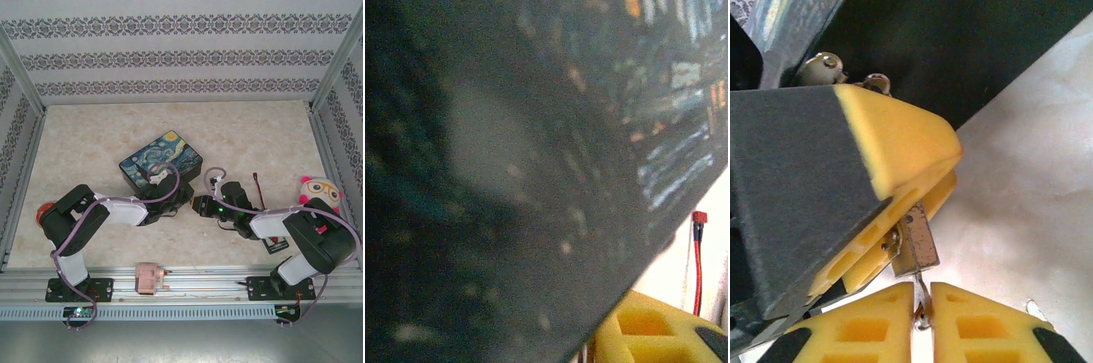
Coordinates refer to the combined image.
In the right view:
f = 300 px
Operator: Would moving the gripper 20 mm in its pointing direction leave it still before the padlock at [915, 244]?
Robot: No.
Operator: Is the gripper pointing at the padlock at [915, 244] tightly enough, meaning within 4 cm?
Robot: Yes.
